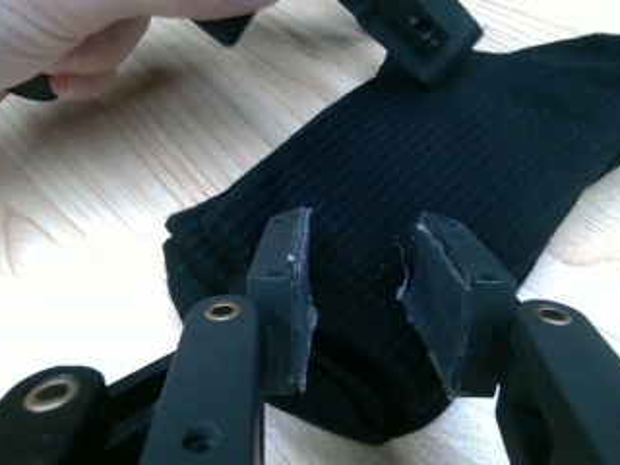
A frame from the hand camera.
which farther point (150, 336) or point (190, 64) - Point (190, 64)
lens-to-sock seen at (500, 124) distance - 117 mm
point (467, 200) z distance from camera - 105 mm
